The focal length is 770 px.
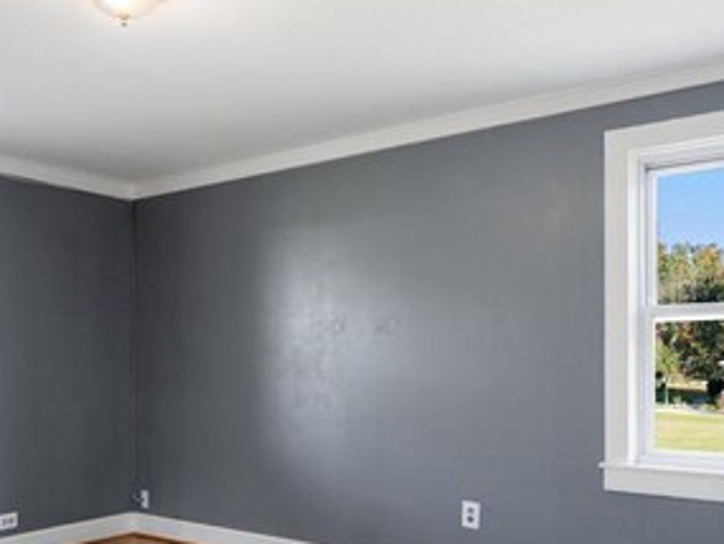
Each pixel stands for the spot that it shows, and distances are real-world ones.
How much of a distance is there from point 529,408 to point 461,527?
2.43 feet

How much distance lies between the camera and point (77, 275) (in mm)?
5157

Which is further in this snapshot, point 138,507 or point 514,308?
point 138,507

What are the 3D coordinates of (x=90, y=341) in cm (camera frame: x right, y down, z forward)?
(-187, 49, 520)

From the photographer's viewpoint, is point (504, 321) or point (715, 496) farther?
point (504, 321)

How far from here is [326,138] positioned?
4571 mm

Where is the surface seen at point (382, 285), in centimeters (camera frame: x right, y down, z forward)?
(11, 9, 437)

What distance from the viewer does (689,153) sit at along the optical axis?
3.58m

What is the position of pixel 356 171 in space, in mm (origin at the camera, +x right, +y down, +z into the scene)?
(-37, -557, 4538)

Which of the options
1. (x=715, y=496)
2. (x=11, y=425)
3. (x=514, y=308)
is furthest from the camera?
(x=11, y=425)

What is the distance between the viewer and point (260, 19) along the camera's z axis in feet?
9.83

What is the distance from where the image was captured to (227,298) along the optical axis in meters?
5.05

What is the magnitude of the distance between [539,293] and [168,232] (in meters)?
2.73

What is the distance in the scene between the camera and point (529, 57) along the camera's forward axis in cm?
341

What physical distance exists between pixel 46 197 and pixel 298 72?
7.73 feet

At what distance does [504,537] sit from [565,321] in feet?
3.67

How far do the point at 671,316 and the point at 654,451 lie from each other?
0.62m

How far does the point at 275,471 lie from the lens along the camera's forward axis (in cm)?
469

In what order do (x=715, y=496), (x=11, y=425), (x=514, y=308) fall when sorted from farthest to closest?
(x=11, y=425) → (x=514, y=308) → (x=715, y=496)

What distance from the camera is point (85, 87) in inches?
145

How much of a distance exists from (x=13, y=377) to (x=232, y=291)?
147cm

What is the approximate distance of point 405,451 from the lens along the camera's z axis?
4170mm

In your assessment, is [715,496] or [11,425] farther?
[11,425]
